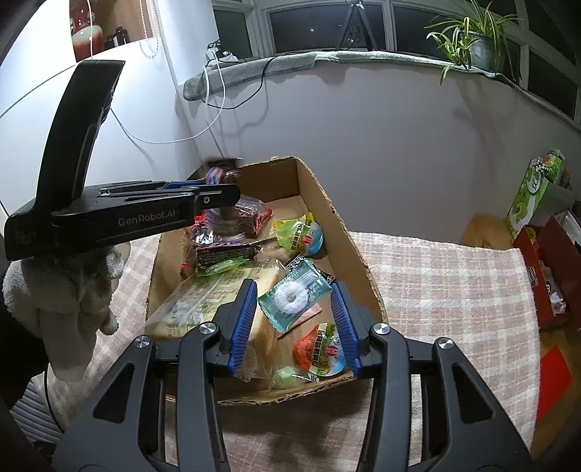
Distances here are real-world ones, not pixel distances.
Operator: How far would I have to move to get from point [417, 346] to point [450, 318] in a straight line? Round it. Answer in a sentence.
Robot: Going straight from point [417, 346] to point [450, 318] covers 6 inches.
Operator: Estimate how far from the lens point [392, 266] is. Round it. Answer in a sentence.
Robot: The range from the camera to point [392, 266] is 8 inches.
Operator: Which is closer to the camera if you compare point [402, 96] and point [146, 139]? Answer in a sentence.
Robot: Between point [146, 139] and point [402, 96], the nearer to the camera turns out to be point [402, 96].
